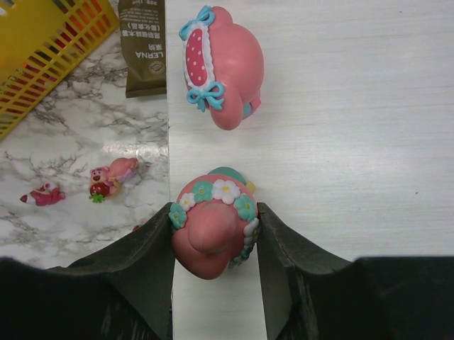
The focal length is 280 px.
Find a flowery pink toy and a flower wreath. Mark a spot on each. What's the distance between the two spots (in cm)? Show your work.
Flowery pink toy: at (224, 67), depth ~ 11.9 cm
Flower wreath: at (224, 190), depth ~ 12.3 cm
Difference in the image plane ~ 5.3 cm
Depth difference = 12.3 - 11.9 = 0.4 cm
Straight-line distance = sqrt(difference in the image plane**2 + depth difference**2) = sqrt(5.3**2 + 0.4**2) = 5.3 cm
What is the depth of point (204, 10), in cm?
12.4
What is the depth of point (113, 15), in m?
0.507
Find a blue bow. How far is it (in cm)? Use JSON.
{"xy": [196, 97], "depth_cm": 12.6}
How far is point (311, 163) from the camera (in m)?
0.168
